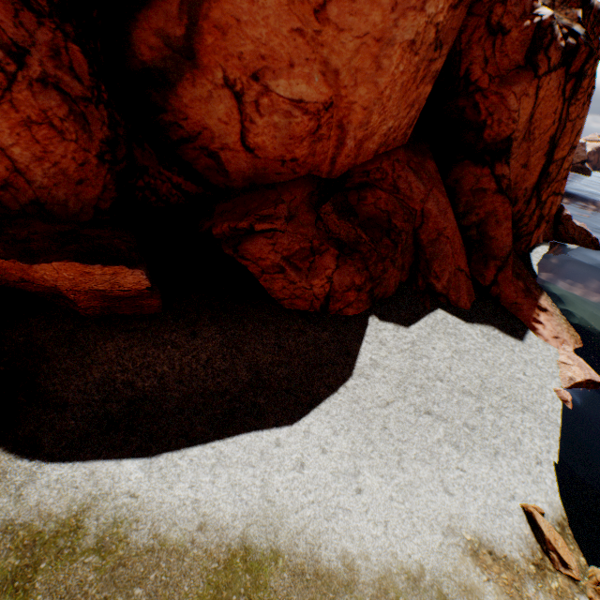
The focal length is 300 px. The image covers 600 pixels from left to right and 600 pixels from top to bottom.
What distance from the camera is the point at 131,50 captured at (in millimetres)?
10844

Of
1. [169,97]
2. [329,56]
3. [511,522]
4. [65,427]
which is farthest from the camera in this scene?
[169,97]

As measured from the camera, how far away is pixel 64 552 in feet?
18.1

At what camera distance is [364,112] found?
11789 mm

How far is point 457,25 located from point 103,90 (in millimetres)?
13441

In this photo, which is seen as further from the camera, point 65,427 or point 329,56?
point 329,56

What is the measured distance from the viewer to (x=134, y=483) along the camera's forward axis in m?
6.50

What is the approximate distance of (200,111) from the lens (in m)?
11.8

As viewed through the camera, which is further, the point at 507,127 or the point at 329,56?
the point at 507,127

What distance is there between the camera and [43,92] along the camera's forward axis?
8.55 meters

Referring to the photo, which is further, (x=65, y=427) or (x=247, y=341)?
(x=247, y=341)

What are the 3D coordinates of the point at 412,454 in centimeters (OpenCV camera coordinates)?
(317, 433, 843)

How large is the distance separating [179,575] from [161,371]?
440 cm

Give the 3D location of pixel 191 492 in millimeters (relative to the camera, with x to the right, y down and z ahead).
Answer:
(-2366, 4209, 6555)

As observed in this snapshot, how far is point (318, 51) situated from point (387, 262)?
7.99m

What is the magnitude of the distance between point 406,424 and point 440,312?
562 cm

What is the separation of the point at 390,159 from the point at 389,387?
31.7ft

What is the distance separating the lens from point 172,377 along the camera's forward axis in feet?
27.3

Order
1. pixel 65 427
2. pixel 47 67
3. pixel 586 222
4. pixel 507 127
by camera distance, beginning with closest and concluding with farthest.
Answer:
pixel 65 427, pixel 47 67, pixel 507 127, pixel 586 222

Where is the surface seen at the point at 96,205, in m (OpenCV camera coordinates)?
(-7.04, -3.25, 10.35)

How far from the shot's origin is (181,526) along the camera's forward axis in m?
6.10

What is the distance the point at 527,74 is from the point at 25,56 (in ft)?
68.7

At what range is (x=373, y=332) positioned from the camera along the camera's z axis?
1077cm
